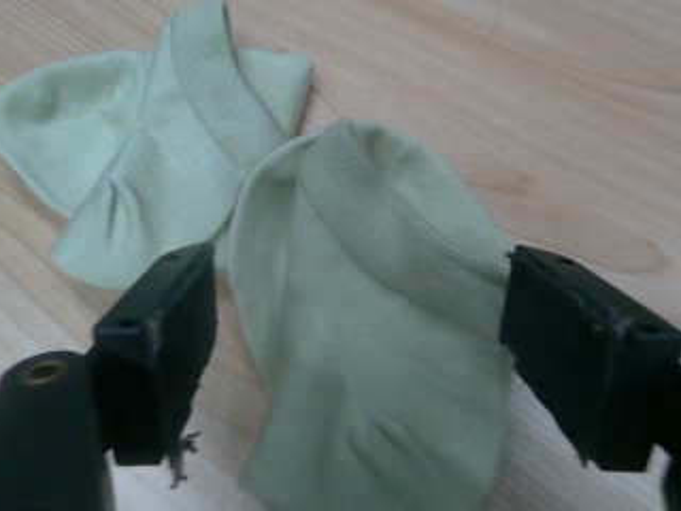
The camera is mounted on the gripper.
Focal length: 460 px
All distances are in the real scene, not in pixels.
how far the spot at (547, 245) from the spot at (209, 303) Roughly 3.9in in a straight line.
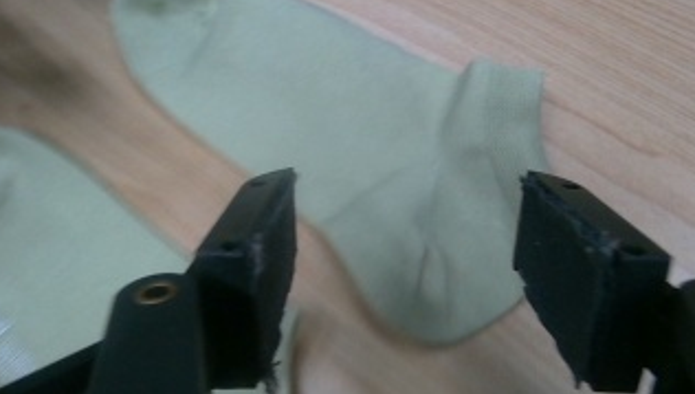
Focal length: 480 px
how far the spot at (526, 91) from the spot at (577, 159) Roughly 1.2in in a straight line.
